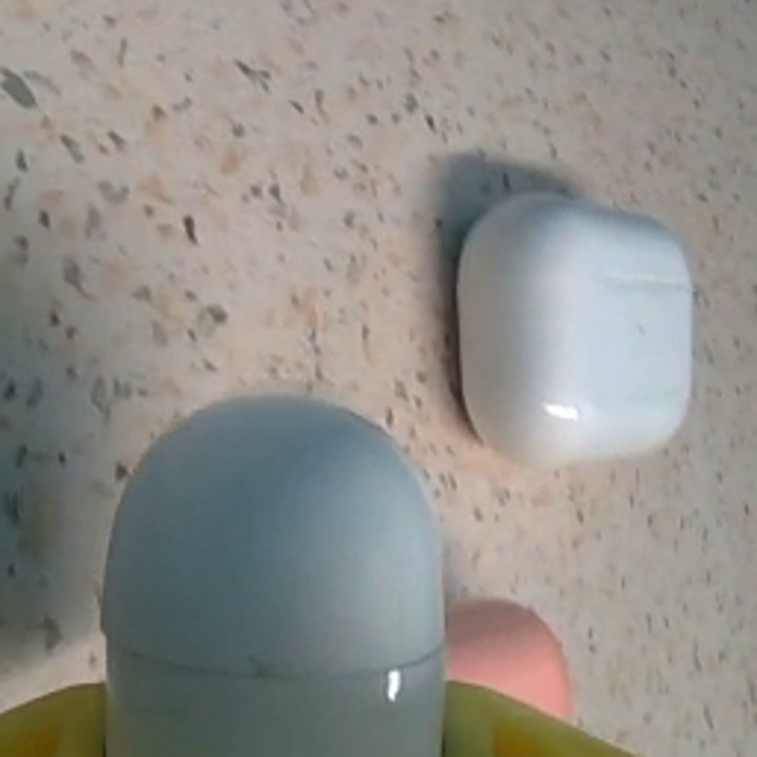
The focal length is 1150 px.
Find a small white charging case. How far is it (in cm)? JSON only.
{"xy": [572, 293], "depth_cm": 17.9}
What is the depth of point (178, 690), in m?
0.06
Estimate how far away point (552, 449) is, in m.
0.18
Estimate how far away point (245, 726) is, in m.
0.06
